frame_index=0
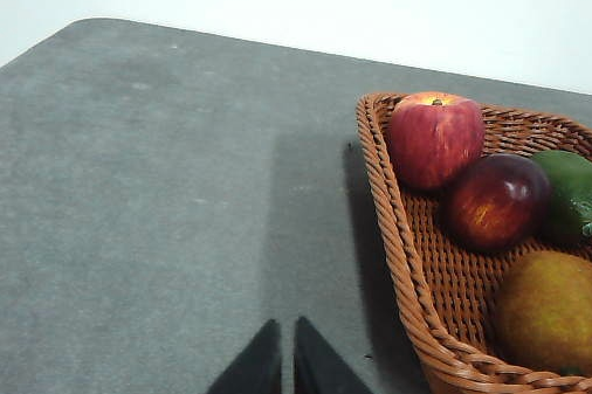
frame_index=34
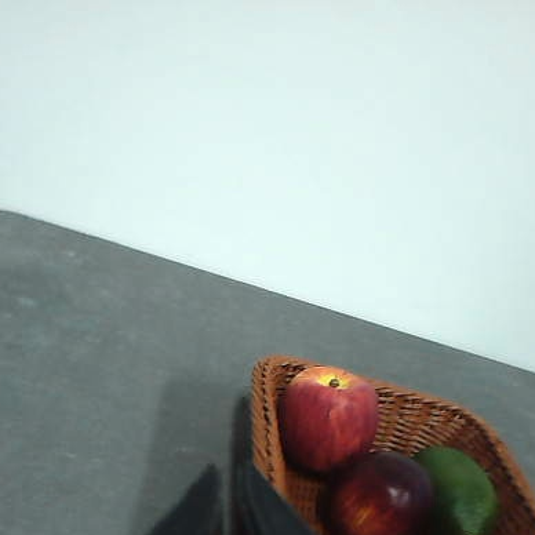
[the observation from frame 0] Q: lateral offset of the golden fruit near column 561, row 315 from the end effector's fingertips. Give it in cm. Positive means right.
13.0

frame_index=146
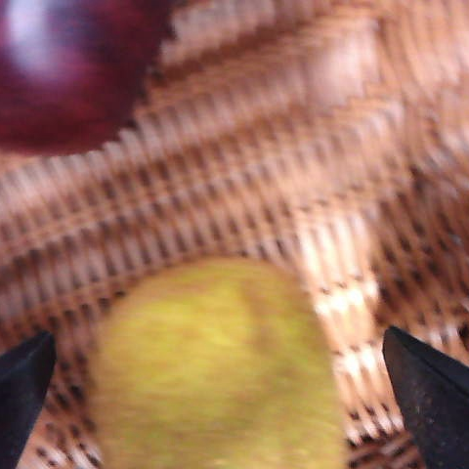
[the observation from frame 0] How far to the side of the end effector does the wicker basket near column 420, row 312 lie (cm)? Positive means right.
5.3

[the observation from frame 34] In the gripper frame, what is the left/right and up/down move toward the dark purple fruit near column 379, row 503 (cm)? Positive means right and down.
(8.6, 15.2)

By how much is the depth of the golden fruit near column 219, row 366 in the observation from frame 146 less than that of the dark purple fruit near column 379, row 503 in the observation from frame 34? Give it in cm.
28.1

